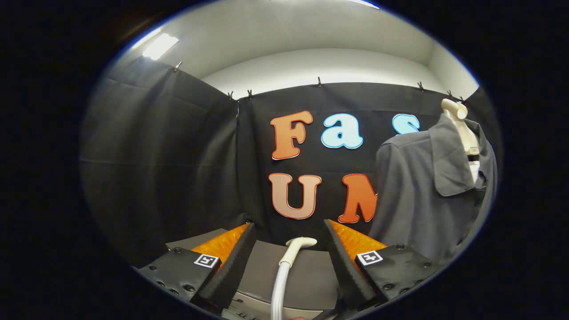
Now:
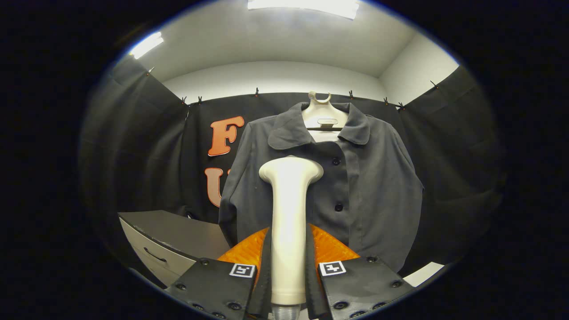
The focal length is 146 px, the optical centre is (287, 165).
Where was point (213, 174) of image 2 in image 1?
[279, 180]
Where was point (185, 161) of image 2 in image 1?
[243, 165]
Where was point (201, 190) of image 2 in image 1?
[262, 196]
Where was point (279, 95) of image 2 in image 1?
[345, 85]
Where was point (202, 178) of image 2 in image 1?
[264, 184]
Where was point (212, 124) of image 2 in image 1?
[272, 121]
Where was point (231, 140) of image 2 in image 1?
[300, 141]
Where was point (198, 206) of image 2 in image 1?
[260, 213]
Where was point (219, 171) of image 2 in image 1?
[287, 178]
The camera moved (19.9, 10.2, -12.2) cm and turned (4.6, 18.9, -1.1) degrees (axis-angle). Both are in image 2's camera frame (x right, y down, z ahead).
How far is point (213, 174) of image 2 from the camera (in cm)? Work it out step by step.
In image 1: (279, 180)
Lens distortion: too large to triangulate
Estimated depth ≈ 92.7 cm
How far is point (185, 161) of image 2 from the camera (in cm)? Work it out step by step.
In image 1: (243, 165)
Lens distortion: too large to triangulate
Estimated depth ≈ 93.0 cm
